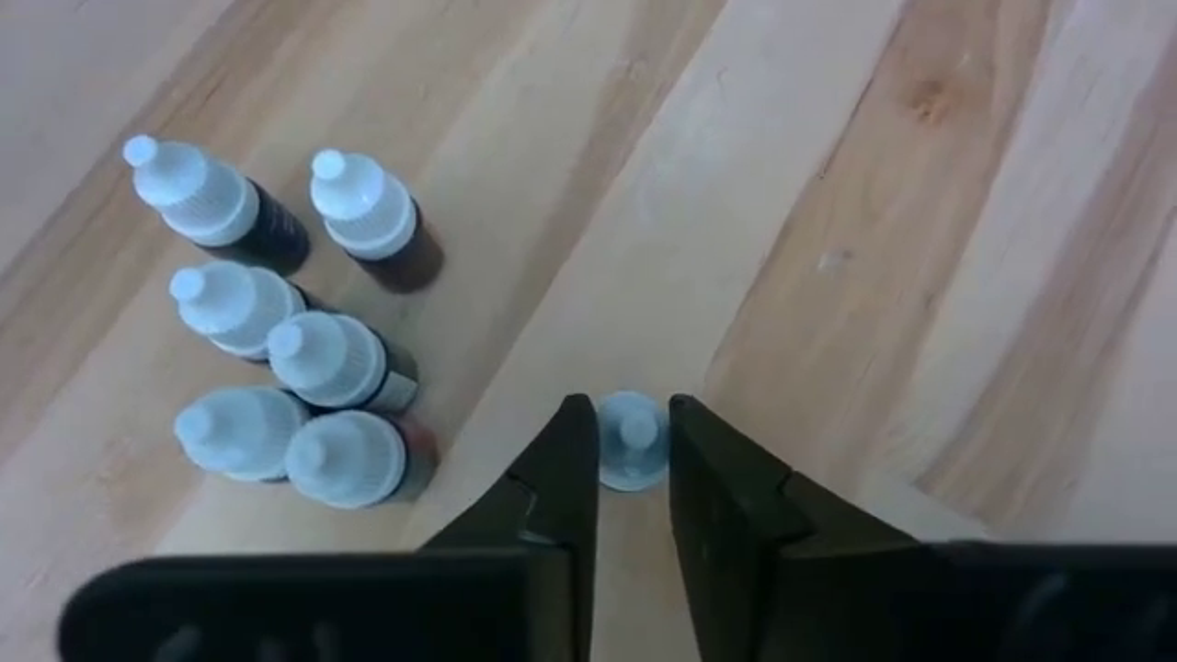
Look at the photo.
Question: Estimate the physical length of the small white-capped bottle @ (214, 205) from the picture. Answer in centimetres. Tell me briefly.
Answer: Approximately 4.7 centimeters.

Question: How wide is the cap @ (344, 453) where the fingers would close on it in centimetres? Tell me briefly.
Answer: About 2.0 centimeters, judging by the image.

Question: Measure the width of the small white-capped bottle @ (214, 205) from the image. Answer in centimetres. Tell me briefly.
Answer: 1.7 centimeters or so.

Question: What depth does the camera see the cap @ (344, 453) at in centimetres? Answer in a sentence.
Answer: It's about 10.3 centimeters away.

Question: distance camera the small white-capped bottle @ (214, 205)
Answer in centimetres. Tell me briefly.
Answer: Roughly 11.9 centimeters from the viewpoint.

